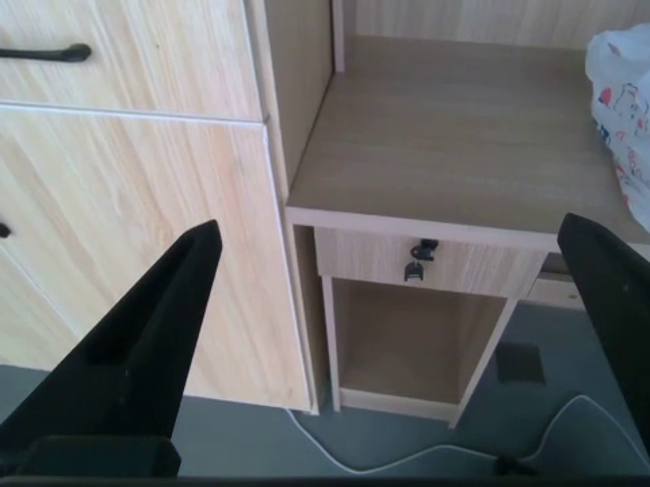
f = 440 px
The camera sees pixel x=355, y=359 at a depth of 101 cm.
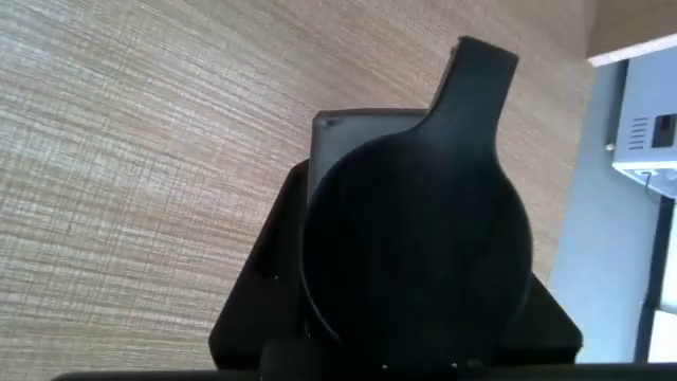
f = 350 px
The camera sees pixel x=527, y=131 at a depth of 27 cm.
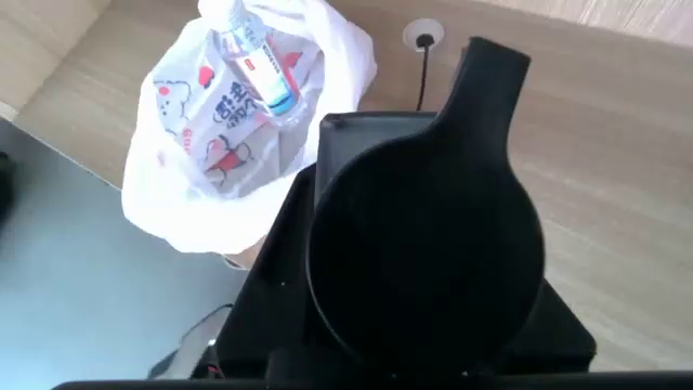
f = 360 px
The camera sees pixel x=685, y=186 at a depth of 38 cm.
